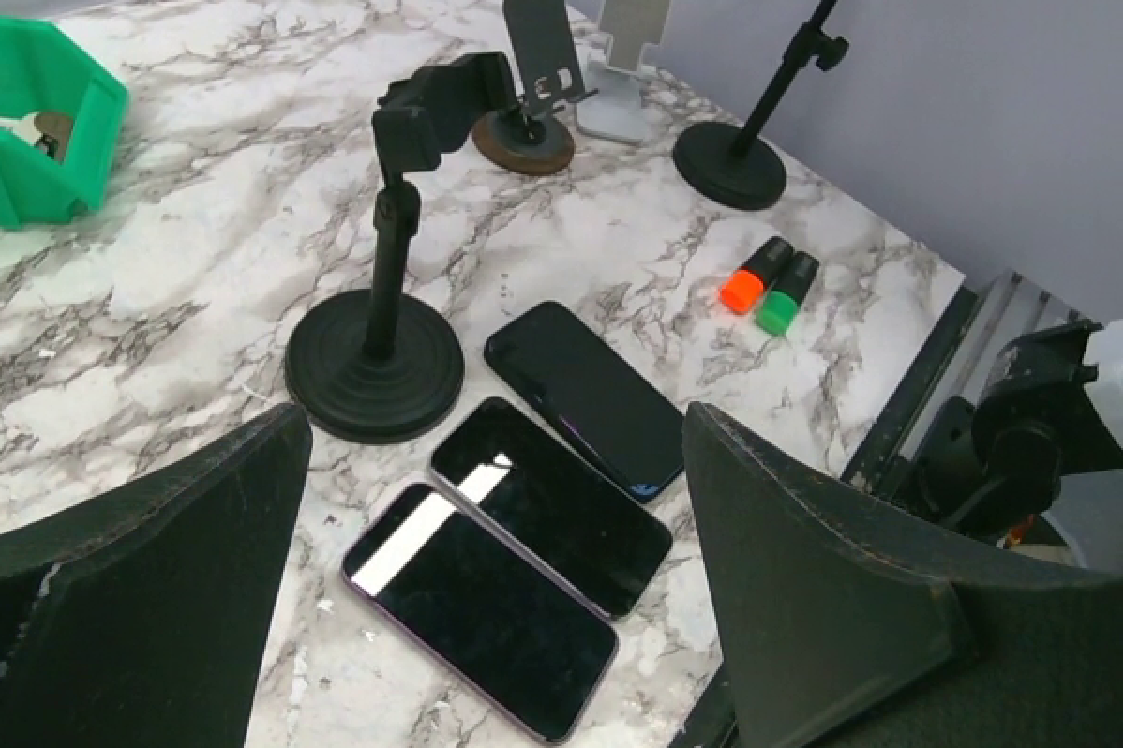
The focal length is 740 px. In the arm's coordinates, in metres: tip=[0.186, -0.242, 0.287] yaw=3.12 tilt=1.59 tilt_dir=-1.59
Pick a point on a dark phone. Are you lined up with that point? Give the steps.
Dark phone: at (430, 567)
Where the gripper would land if lowered vertically: (383, 733)
Offset right in the picture: about 0.014 m
Offset up in the picture: about 0.079 m
Picture right, in the arm's axes = (cos(yaw), sin(yaw)) = (cos(3.12), sin(3.12)) = (-1.000, 0.022)
Picture up, in the arm's axes = (-sin(yaw), cos(yaw)) = (-0.022, -1.000)
Move = offset right * picture right + offset up * picture up = 0.014 * (-1.000, 0.022) + 0.079 * (-0.022, -1.000) = (-0.016, -0.079) m
New position = tip + move = (0.186, -0.242) + (-0.016, -0.079) = (0.170, -0.321) m
Length of the move = sqrt((-0.016)^2 + (-0.079)^2) = 0.081 m
Lined up (within 0.02 m)? 0.081 >= 0.02, so no
